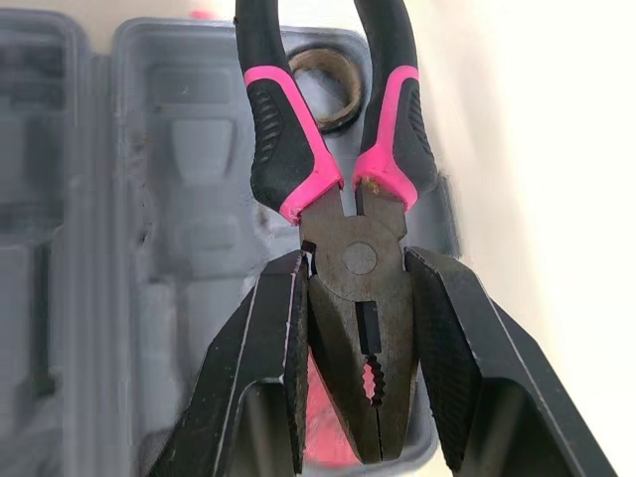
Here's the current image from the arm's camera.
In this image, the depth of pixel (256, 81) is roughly 10cm.
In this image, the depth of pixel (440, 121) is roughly 21cm.
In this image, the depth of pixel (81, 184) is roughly 15cm.
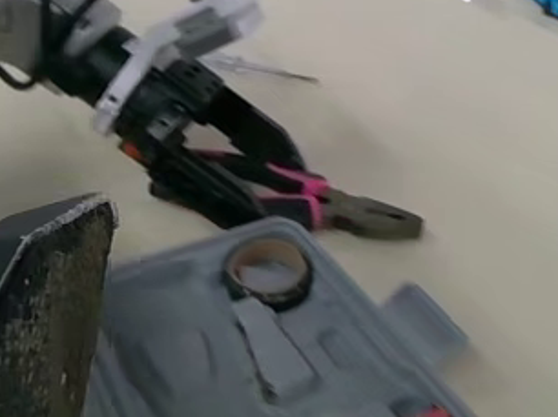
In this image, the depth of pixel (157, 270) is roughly 34cm.
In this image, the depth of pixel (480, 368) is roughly 32cm.
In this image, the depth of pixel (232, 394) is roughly 30cm.
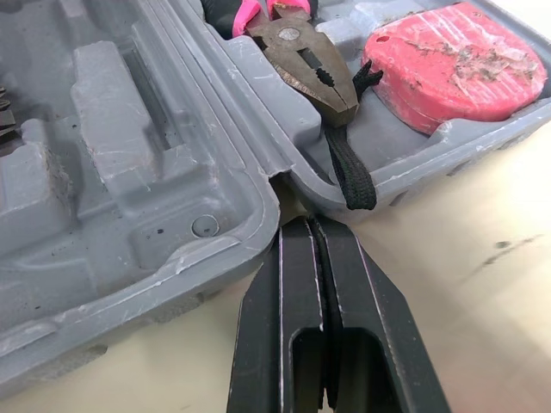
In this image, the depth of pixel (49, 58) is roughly 13cm.
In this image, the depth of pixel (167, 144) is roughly 11cm.
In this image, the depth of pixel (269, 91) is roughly 11cm.
